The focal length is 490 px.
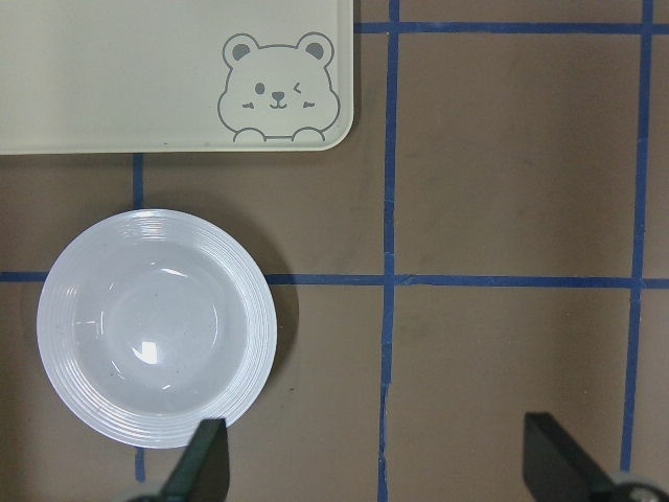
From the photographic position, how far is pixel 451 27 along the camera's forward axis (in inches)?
17.83

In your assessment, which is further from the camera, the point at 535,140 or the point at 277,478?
the point at 277,478

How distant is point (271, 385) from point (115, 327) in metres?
0.161

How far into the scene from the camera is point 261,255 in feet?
1.552

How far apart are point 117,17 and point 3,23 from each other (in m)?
0.112

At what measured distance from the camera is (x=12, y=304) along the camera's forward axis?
48.5 cm

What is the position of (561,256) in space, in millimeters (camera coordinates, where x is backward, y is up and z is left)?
(-464, -5, -215)

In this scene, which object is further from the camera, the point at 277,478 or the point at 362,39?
the point at 277,478

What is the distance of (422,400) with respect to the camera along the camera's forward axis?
477mm

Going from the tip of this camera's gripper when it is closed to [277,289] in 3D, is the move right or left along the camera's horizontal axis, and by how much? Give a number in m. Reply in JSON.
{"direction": "left", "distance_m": 0.070}

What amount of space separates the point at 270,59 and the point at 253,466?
1.308ft

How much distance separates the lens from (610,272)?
464 mm

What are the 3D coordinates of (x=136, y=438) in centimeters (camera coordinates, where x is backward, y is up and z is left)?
(-45.7, -17.7, 18.8)

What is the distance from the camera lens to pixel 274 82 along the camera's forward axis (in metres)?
0.459

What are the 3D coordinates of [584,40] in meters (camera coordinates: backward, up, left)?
(-0.450, 0.196, -0.231)

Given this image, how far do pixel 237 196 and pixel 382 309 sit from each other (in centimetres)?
17.7

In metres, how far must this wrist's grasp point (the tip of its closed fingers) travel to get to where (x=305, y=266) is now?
0.318

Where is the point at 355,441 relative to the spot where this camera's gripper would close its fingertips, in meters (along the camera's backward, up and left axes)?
(-0.322, -0.132, -0.007)

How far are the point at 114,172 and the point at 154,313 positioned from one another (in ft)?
0.467

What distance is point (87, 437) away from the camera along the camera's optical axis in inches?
19.33

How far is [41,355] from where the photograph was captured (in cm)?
45.0

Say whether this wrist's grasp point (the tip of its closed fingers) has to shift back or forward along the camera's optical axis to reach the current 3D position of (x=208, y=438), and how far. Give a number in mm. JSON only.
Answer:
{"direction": "back", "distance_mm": 28}

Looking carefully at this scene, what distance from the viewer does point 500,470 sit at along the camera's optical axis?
1.575ft

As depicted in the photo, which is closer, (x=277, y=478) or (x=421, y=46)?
(x=421, y=46)

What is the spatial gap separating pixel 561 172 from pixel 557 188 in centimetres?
1.6
